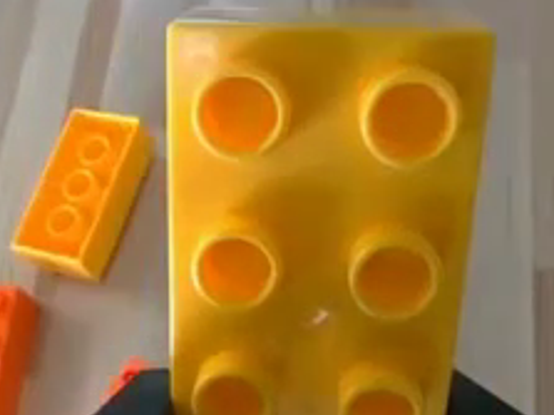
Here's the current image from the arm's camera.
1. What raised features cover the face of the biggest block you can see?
Round, hollow studs in two columns
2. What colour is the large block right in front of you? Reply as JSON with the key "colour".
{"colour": "yellow"}
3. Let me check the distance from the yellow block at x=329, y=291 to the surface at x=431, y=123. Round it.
About 2 cm, straight-line.
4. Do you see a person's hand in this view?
No, there isn't one.
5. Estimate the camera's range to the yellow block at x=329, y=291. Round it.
Roughly 9 cm from the viewpoint.
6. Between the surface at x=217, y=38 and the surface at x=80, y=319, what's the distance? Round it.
Roughly 24 cm.
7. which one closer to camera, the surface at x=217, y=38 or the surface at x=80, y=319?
It's the surface at x=217, y=38.
